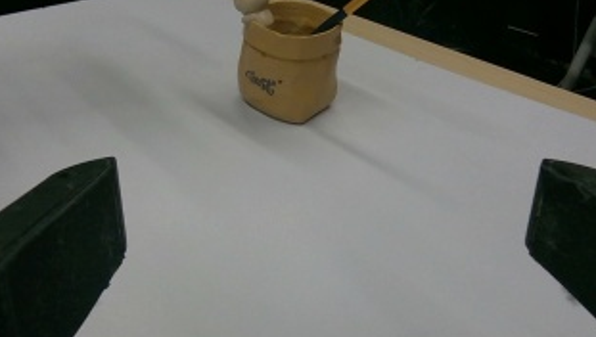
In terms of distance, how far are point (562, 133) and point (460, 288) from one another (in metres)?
0.196

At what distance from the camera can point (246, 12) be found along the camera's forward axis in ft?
0.988

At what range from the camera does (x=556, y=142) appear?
0.329 metres

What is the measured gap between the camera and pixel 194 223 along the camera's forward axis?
0.252 metres

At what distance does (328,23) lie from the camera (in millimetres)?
307

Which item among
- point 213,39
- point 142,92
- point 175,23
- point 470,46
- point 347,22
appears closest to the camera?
point 142,92

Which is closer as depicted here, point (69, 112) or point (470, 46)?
point (69, 112)

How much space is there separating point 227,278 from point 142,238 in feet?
0.192

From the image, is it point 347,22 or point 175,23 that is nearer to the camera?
point 175,23

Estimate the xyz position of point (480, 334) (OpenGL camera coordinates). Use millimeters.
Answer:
(87, -79, -205)

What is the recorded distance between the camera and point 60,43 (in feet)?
1.447

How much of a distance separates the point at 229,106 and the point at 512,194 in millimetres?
227

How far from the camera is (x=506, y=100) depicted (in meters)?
0.377

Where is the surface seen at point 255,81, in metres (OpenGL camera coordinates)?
(-0.033, 0.069, -0.325)

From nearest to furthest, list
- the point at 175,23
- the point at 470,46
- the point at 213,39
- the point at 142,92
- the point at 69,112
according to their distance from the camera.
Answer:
1. the point at 69,112
2. the point at 142,92
3. the point at 213,39
4. the point at 175,23
5. the point at 470,46

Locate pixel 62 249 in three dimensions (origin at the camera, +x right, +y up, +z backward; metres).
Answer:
(-0.039, -0.013, -0.068)

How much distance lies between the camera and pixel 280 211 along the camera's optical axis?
262mm

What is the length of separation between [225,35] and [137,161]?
236 millimetres

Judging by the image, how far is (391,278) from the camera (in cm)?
22.7

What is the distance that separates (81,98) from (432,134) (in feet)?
0.983

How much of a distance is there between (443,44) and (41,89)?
1.784 metres

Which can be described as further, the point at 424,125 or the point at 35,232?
the point at 424,125

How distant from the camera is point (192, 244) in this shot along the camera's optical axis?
0.788ft
